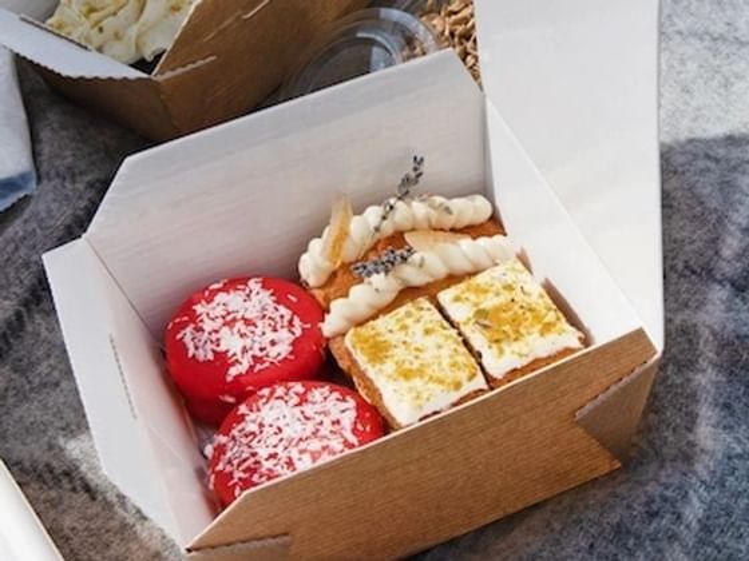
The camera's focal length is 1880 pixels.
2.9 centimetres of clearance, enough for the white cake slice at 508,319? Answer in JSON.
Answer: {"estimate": false}
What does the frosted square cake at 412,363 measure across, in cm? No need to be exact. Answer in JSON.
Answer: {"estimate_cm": 5}
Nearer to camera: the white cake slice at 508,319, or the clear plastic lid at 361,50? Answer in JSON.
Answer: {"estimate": "white cake slice"}
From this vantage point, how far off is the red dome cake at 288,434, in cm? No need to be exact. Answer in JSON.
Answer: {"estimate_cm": 75}
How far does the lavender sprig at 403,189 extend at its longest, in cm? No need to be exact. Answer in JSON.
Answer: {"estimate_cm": 4}
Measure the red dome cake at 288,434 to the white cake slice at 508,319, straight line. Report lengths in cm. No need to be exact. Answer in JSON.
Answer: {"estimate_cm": 10}
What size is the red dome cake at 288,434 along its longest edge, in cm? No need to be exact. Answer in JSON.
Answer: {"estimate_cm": 7}
